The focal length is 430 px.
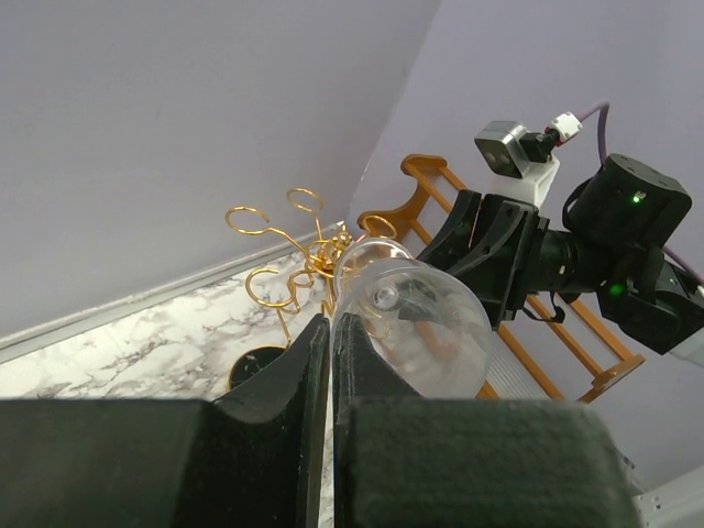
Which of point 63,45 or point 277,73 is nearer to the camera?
point 63,45

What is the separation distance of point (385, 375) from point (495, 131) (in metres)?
0.31

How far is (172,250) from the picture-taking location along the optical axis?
73.4 cm

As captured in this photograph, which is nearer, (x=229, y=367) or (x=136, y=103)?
(x=136, y=103)

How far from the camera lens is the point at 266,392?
8.1 cm

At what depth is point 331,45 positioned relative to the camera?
2.251ft

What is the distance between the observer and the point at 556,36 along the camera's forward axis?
715 mm

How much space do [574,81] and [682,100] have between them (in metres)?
0.16

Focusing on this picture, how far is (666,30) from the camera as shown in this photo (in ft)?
2.05

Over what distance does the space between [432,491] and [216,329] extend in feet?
2.48

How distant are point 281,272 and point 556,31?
662 mm

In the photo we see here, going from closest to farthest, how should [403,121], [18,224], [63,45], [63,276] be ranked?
1. [63,45]
2. [18,224]
3. [63,276]
4. [403,121]

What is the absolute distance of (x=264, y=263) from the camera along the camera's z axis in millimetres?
901

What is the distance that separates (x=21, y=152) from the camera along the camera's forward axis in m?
0.46

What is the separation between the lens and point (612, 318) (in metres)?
0.37

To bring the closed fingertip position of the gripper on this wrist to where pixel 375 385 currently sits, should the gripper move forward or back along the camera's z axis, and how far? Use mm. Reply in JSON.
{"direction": "back", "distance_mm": 65}

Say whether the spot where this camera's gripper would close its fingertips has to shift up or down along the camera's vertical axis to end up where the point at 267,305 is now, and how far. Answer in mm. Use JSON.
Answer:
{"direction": "down", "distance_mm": 46}

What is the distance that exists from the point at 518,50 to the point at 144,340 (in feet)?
2.63

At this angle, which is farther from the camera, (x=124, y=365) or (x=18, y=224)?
(x=124, y=365)

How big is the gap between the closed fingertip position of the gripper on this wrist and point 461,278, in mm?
202

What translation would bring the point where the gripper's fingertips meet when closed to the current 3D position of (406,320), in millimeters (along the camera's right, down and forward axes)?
(28, 2, 29)

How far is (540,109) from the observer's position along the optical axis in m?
0.76

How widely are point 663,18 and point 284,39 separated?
1.809 ft

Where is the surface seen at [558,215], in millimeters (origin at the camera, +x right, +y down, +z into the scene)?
(372, -101, 789)

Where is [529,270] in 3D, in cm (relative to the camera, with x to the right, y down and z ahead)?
(13.4, 0.0, 33.3)

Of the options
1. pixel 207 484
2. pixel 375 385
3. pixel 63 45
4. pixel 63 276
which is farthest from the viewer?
pixel 63 276

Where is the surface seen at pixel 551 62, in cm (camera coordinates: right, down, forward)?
(33.5, -35.6, 73.1)
